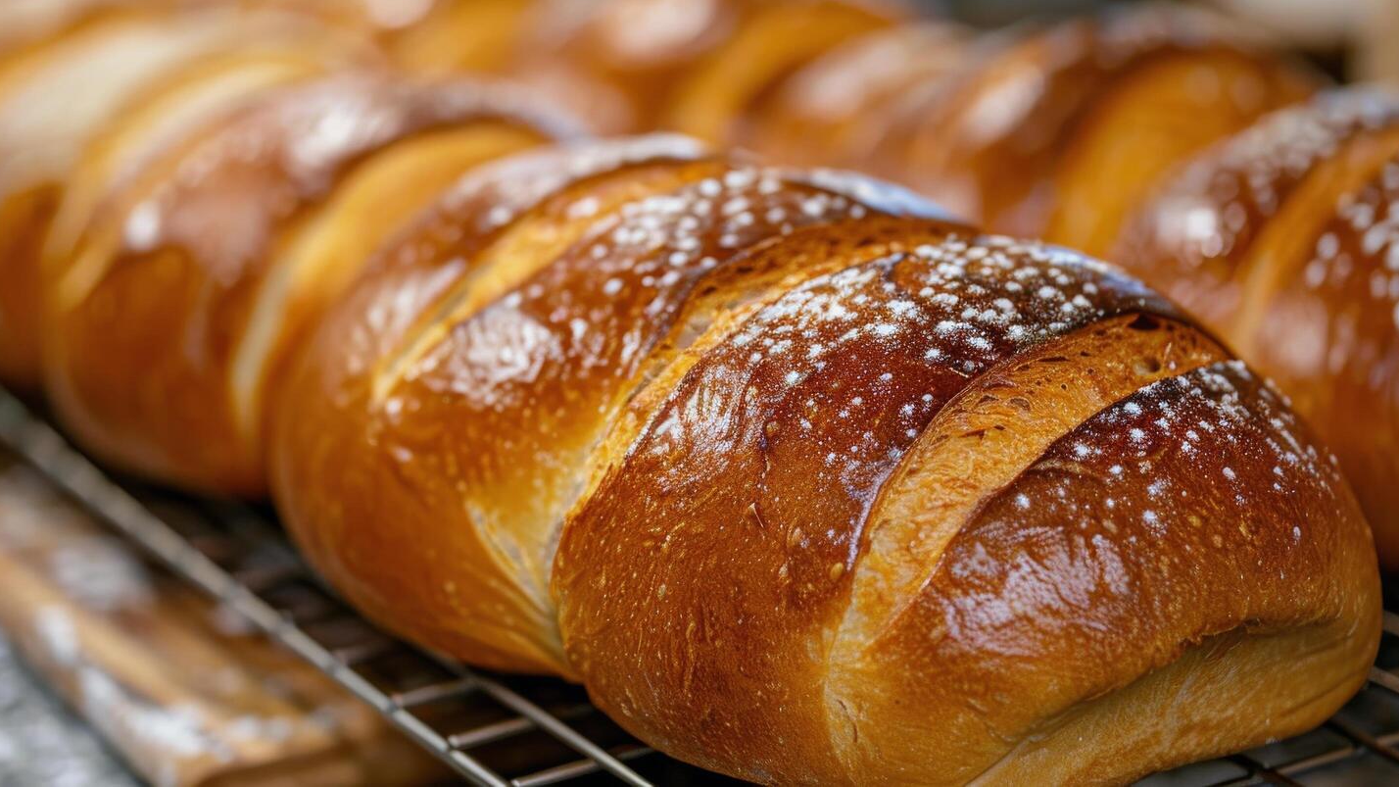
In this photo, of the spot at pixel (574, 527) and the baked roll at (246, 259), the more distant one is the baked roll at (246, 259).
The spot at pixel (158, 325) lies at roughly 0.622m from the camera.
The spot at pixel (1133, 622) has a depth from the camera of 0.462m.
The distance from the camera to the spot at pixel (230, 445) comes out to 0.613m.
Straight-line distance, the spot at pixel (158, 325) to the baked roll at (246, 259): 0.028m.
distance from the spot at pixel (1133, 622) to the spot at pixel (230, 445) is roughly 0.233m
